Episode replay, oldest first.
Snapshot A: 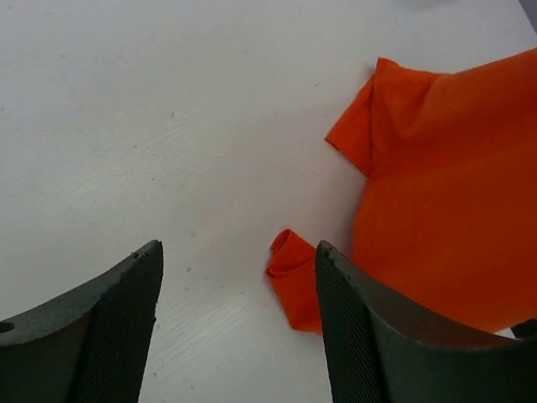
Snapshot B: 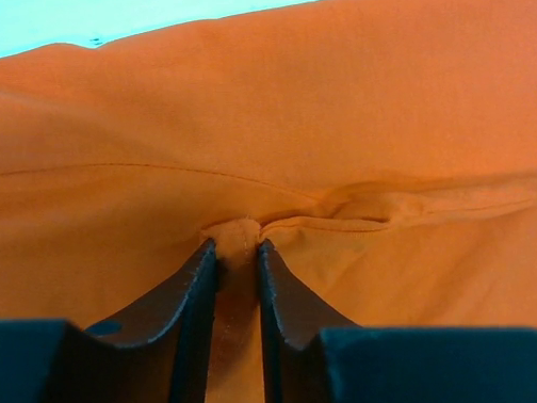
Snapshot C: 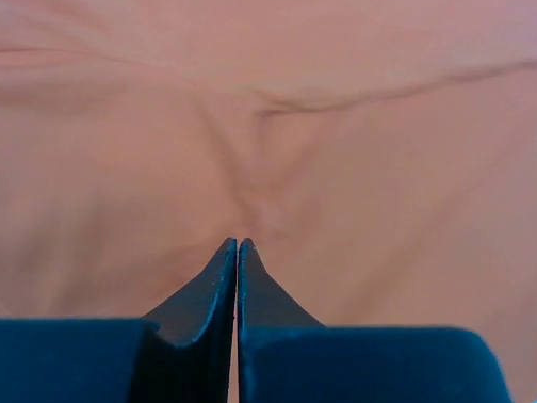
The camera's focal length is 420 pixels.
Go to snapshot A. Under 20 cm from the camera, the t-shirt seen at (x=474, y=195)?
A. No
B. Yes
A

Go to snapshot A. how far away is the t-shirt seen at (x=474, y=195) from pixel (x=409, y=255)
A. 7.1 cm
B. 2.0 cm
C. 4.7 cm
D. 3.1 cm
A

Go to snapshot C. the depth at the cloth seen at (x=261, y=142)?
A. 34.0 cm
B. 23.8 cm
B

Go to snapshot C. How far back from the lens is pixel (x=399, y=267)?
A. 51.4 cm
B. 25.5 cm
B

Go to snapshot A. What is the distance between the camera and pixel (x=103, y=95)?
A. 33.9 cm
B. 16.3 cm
A

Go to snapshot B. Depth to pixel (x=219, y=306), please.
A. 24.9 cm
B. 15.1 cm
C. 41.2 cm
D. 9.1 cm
B

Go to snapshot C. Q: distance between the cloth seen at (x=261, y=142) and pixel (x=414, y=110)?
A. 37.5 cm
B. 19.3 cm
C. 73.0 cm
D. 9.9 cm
D

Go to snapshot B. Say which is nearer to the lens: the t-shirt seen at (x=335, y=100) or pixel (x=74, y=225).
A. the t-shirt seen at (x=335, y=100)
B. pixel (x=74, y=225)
B

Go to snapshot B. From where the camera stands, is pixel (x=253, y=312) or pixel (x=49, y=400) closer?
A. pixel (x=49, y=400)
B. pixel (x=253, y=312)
A

